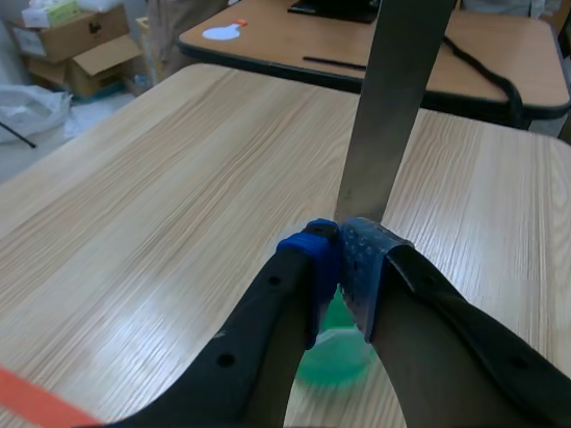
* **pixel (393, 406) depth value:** 276 mm
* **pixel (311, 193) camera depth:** 451 mm
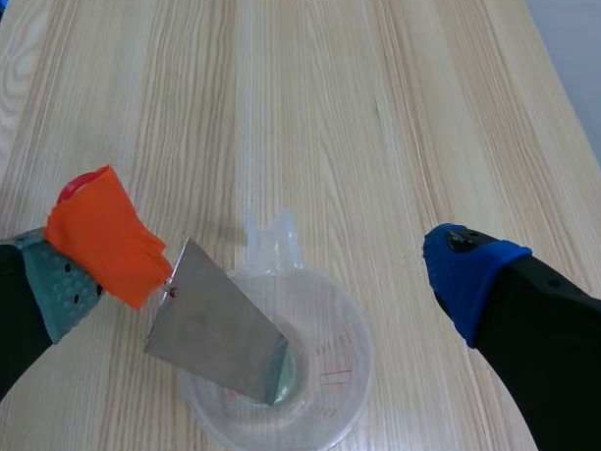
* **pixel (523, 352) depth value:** 78 mm
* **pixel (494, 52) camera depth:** 457 mm
